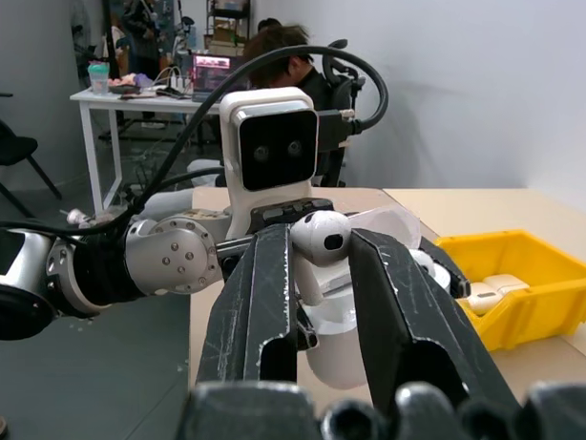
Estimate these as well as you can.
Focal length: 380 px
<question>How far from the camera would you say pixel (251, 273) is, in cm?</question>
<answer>Close to 7.2 cm.</answer>
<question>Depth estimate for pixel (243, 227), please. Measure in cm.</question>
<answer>It's about 20.8 cm away.</answer>
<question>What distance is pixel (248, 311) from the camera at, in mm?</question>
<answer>About 63 mm.</answer>
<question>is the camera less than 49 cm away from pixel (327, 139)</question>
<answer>yes</answer>
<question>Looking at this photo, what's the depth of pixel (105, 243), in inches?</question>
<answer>10.4 in or so.</answer>
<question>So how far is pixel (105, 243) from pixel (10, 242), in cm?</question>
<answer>About 6.6 cm, straight-line.</answer>
